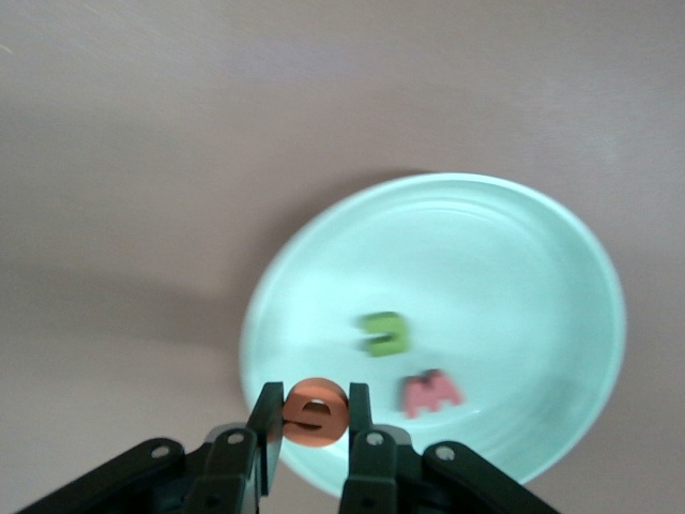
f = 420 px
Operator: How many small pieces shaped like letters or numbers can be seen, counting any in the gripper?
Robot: There are three of them.
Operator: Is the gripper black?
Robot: Yes, it's black.
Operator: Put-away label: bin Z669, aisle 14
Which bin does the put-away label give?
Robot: The label gives bin Z669.
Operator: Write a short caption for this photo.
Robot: Gripper holding an orange piece by a mint plate
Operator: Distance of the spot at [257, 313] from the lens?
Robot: Approximately 20.4 centimetres.
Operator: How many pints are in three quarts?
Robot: There are six pints in three quarts.
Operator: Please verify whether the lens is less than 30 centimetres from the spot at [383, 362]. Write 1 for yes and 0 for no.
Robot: 1
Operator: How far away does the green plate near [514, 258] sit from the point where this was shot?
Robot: It's about 22.1 centimetres away.
